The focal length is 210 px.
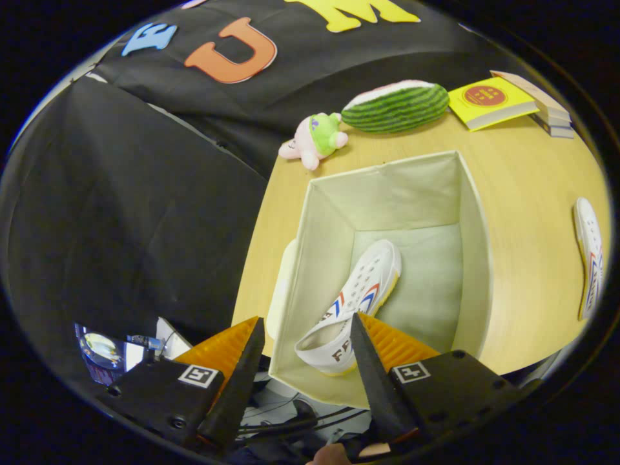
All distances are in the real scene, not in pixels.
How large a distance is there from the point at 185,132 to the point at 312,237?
0.886 m

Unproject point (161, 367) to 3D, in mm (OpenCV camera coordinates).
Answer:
(-62, 64, 53)

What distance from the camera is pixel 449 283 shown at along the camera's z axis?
26.4 cm

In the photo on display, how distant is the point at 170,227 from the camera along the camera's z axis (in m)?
0.763

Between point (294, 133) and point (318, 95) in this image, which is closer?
point (318, 95)

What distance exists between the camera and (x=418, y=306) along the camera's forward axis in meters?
0.279

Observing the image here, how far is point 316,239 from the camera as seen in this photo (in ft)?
0.902

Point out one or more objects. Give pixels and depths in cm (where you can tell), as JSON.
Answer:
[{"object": "open cream fabric storage box", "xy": [470, 245], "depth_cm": 19.7}, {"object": "wooden table", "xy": [531, 187]}, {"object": "watermelon-shaped cushion", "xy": [396, 106], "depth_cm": 36.9}]

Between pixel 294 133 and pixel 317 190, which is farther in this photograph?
pixel 294 133

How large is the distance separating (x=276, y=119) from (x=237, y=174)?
0.351 m

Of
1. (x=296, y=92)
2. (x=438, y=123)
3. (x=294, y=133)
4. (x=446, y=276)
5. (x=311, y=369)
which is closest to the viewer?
(x=311, y=369)

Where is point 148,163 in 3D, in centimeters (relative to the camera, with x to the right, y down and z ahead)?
(-67.3, -34.5, 65.1)

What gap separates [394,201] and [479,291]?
18.4 cm

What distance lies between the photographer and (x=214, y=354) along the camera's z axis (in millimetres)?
81

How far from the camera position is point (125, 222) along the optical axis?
0.629 meters

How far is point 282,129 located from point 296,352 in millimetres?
879

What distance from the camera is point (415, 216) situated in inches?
11.92

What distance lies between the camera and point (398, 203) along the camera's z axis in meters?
0.285
